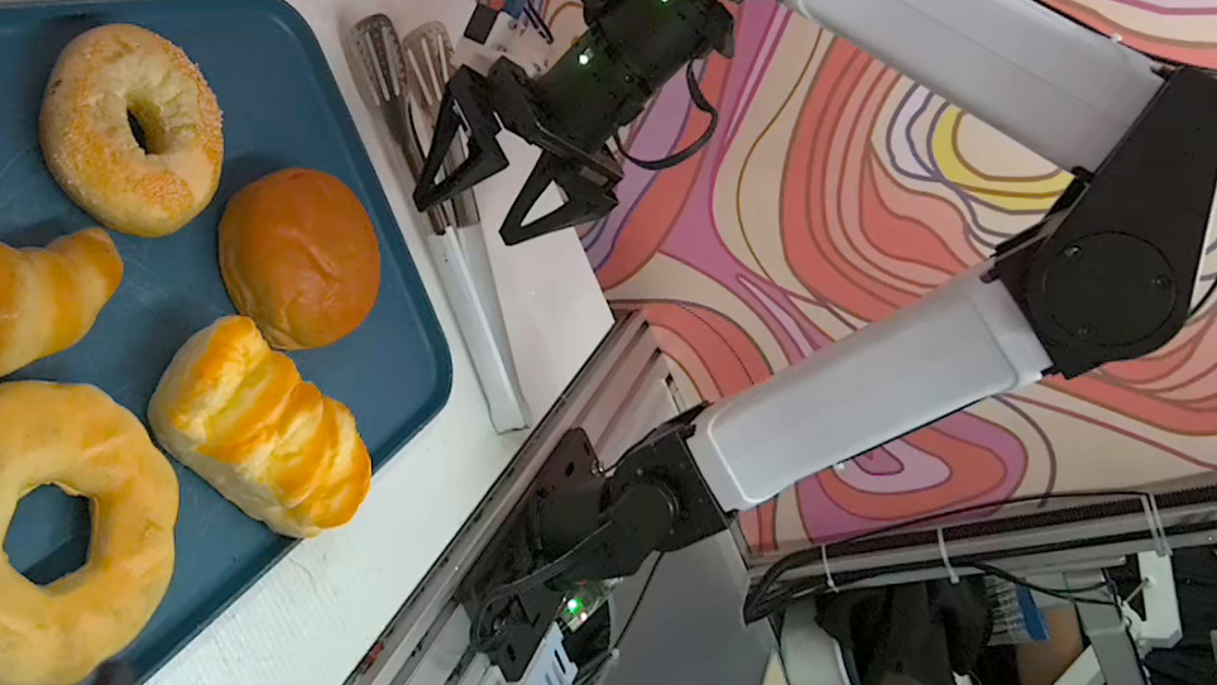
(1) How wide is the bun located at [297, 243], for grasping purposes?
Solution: 3.3 inches.
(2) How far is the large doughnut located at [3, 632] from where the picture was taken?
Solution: 11.3 inches.
